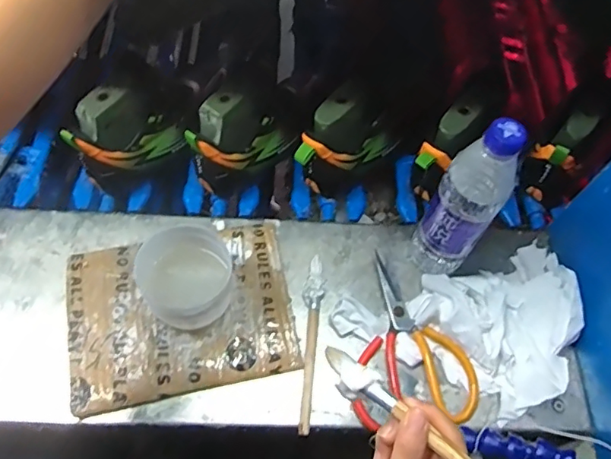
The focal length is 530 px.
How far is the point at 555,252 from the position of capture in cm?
64.0

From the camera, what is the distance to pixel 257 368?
0.557 meters

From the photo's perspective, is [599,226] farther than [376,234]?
No

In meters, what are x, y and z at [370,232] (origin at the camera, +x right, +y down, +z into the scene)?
(0.081, 0.004, 0.660)

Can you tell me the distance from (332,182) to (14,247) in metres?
0.385

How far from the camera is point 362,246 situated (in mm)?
644

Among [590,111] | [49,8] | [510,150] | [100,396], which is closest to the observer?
[49,8]

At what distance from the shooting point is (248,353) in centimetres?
56.2

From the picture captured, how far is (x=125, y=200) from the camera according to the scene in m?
0.685

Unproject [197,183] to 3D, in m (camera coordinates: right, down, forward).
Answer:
(-0.140, -0.060, 0.690)

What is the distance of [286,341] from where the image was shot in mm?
569

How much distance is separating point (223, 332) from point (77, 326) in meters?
0.152

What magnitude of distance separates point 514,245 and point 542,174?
0.346 ft

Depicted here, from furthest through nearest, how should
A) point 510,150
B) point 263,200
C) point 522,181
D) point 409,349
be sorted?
point 263,200
point 522,181
point 409,349
point 510,150

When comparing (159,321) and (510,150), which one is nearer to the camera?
(510,150)

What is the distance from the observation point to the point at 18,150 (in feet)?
2.343

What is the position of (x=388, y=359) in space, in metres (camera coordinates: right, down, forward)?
(0.090, 0.141, 0.571)

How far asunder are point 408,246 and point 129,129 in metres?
0.362

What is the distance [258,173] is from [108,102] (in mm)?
198

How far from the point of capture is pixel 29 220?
24.56 inches

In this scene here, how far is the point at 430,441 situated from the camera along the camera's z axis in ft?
1.142

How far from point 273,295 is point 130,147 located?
249 mm

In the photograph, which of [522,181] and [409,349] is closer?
[409,349]
